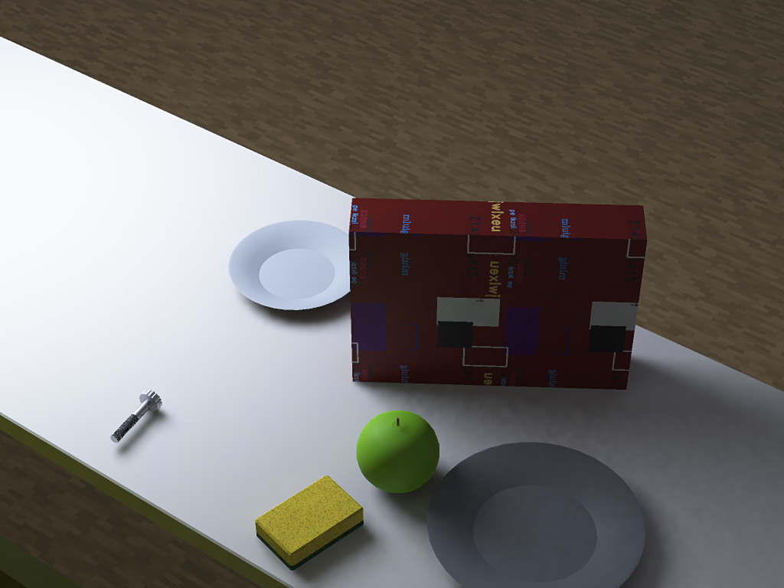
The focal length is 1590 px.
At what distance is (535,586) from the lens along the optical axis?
147.9 centimetres

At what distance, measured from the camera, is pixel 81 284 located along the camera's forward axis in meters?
1.800

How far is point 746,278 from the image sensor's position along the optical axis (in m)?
2.987

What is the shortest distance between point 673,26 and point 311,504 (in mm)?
2360

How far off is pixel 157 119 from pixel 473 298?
0.624m

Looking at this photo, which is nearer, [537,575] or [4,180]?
[537,575]

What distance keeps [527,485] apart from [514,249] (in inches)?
9.23

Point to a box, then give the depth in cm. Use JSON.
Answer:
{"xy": [494, 292], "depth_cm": 158.9}

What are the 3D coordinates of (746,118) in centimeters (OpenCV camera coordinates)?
(74.9, -37.2, 336.2)

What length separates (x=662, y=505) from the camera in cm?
155.9

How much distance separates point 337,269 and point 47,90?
53.0cm

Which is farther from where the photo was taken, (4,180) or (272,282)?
(4,180)

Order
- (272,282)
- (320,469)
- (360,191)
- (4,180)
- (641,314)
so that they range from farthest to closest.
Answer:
(360,191) → (641,314) → (4,180) → (272,282) → (320,469)

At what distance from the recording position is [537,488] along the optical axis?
5.152 feet

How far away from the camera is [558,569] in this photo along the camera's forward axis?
4.910 feet

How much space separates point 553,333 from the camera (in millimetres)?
1624

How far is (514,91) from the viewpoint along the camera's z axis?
135.27 inches

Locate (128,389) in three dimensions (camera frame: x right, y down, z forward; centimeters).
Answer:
(-27.9, 10.1, 167.8)
